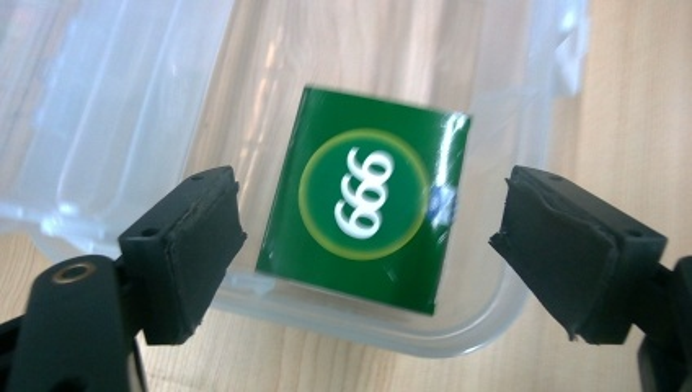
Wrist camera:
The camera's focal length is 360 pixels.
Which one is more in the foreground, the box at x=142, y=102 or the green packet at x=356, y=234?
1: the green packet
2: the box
1

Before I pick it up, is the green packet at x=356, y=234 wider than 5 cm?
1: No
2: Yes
2

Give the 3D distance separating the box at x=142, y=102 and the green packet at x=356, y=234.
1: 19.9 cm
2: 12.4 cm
1

